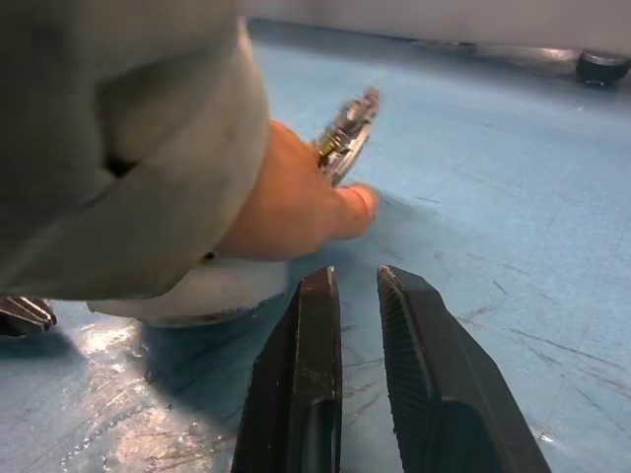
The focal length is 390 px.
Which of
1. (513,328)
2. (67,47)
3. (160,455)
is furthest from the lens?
(513,328)

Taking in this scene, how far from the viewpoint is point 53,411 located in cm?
16.2

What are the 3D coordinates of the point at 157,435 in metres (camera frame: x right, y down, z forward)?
(-0.060, 0.076, 0.150)

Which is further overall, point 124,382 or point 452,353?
point 124,382

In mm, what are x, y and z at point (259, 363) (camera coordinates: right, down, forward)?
(-9, 22, 70)

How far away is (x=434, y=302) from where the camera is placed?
0.257 ft

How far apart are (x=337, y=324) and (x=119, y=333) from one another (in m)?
0.152

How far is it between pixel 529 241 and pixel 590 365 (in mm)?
82

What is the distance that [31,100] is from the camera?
6.5 cm

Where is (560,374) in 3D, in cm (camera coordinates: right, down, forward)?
(10.5, 5.7, 16.4)

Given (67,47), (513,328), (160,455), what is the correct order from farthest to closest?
(513,328), (160,455), (67,47)

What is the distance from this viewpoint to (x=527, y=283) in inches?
8.00

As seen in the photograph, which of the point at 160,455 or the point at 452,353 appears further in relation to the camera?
the point at 160,455

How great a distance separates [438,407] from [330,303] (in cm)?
2.8

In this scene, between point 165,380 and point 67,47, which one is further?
point 165,380

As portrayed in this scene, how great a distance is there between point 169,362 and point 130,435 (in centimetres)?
3.2

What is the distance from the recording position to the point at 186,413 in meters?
0.156

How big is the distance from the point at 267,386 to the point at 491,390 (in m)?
0.036

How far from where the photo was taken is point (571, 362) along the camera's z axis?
0.168 metres

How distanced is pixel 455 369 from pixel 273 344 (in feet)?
0.105

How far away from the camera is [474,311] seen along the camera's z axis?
191mm

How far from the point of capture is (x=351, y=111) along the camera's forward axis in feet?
0.635

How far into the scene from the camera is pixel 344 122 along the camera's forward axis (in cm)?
19.2
